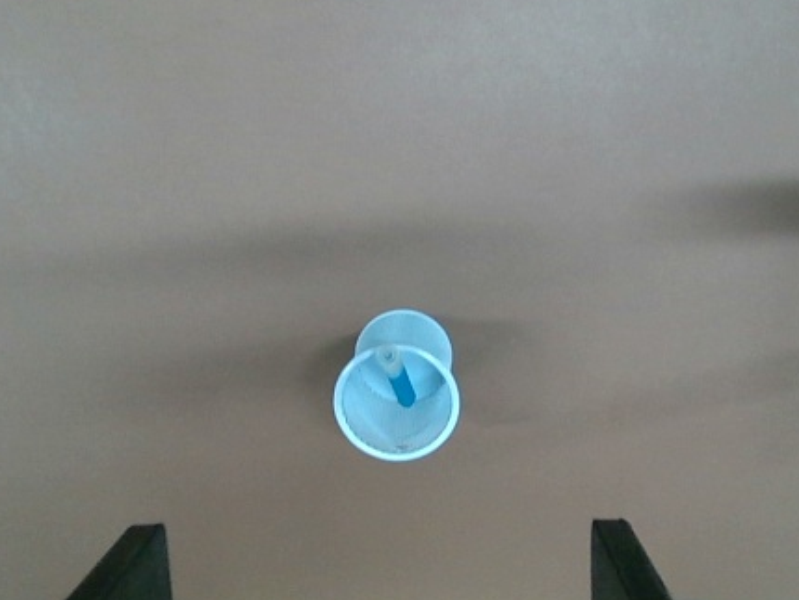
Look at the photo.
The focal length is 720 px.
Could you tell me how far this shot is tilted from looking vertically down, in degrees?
16
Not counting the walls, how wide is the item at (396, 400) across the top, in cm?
8.2
